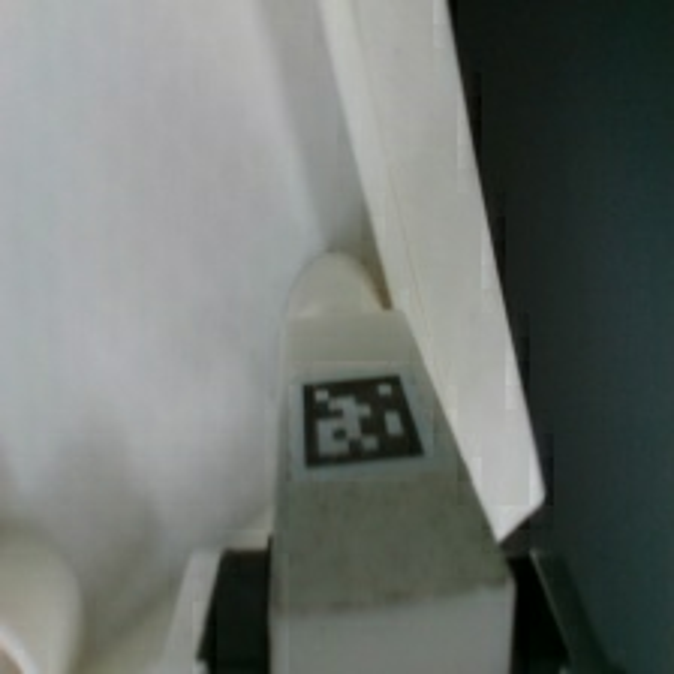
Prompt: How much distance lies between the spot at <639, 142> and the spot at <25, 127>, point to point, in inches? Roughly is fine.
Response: 7 in

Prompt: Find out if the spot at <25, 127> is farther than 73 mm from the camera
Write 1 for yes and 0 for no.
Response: 1

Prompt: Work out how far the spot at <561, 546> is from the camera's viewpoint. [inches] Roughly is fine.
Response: 7 in

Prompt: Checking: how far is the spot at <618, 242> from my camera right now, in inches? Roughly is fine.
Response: 6 in

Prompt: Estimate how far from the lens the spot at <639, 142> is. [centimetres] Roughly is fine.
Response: 16 cm

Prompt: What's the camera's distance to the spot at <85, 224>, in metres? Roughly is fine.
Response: 0.14 m

